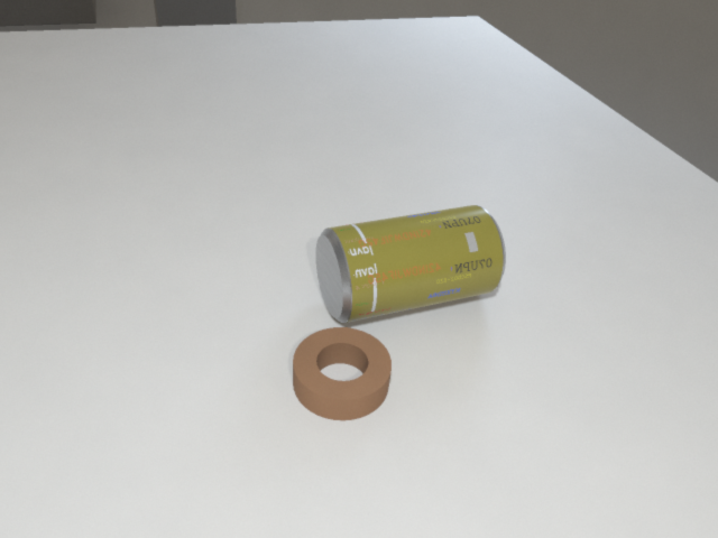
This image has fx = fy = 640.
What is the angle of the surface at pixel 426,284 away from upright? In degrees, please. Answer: approximately 10°
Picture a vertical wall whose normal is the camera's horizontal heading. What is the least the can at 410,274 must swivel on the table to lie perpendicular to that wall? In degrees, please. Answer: approximately 66°
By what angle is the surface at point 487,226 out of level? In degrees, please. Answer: approximately 23°
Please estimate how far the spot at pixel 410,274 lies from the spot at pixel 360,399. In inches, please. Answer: approximately 4 inches
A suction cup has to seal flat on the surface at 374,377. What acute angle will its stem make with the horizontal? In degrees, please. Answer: approximately 90°
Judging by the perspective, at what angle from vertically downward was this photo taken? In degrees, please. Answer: approximately 52°
